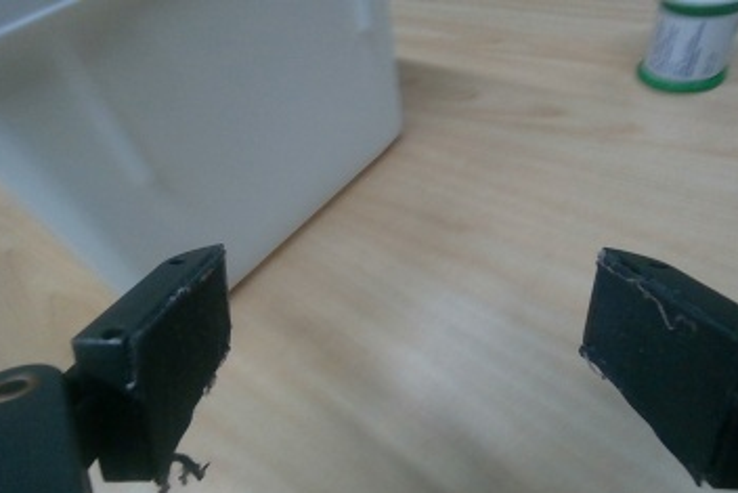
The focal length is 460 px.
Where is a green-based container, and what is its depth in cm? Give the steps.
Location: (682, 68)
Edge pixels: (657, 29), (731, 54)
Apparent size = √((731 − 657)² + (54 − 29)²) = 78 px
Actual size ≈ 3.5 cm
Distance from the camera = focal length × actual size ÷ apparent size = 460 × 3.5 ÷ 78 = 20.6 cm
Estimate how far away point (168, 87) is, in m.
0.136
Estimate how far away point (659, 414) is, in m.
0.077
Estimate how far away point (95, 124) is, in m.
0.125
